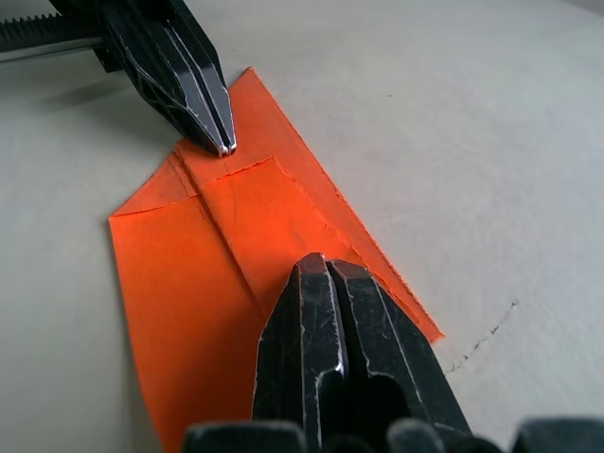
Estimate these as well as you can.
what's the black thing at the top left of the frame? another robot gripper
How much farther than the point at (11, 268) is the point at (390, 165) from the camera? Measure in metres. It's 0.030m farther away.
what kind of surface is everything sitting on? plain light grey, flat surface
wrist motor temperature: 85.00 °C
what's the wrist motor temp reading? 85.00 °C
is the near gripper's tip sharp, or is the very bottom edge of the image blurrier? bottom edge is blurrier
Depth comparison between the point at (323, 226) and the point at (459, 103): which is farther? The farther one is the point at (459, 103).
